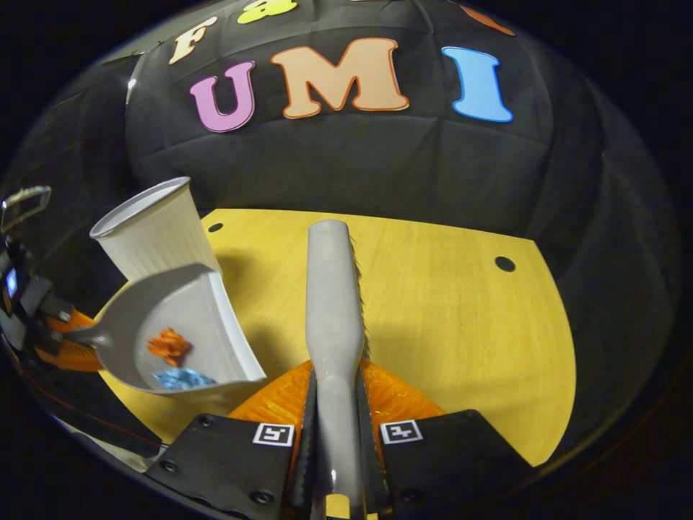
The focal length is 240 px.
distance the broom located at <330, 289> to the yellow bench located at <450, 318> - 253 mm
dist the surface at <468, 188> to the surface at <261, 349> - 554 mm
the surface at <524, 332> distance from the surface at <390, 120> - 515 mm
